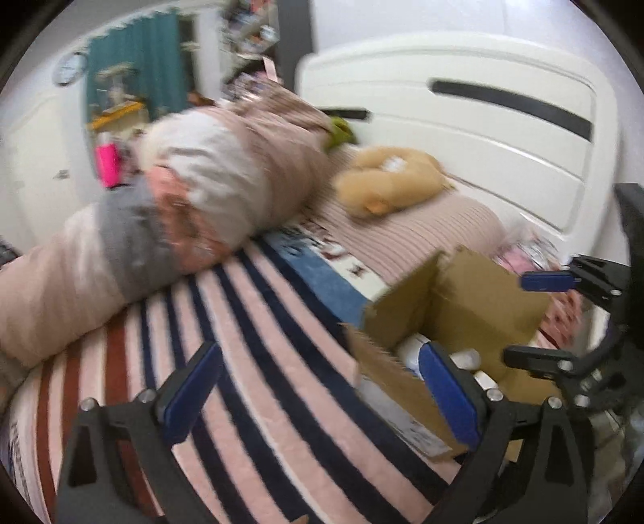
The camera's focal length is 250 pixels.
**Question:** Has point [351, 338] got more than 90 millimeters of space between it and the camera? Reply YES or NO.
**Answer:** YES.

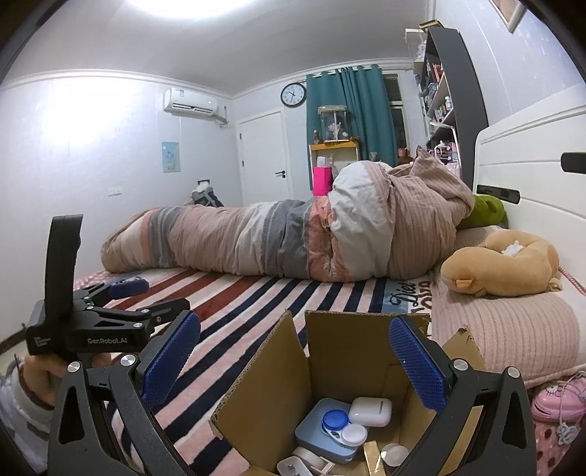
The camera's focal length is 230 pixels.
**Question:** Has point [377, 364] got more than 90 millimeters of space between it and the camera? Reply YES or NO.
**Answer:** YES.

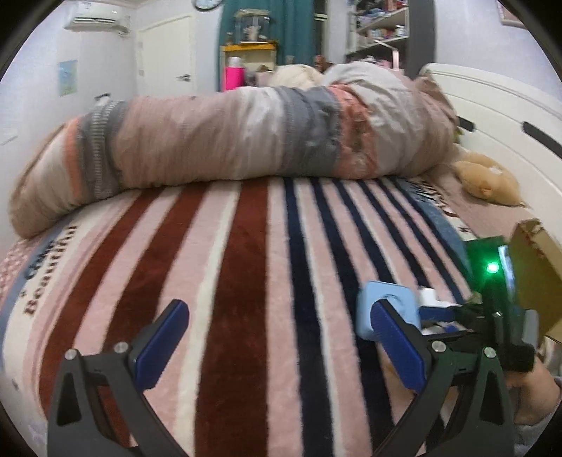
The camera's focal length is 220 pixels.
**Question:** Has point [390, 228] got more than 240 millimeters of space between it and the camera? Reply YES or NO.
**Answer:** YES.

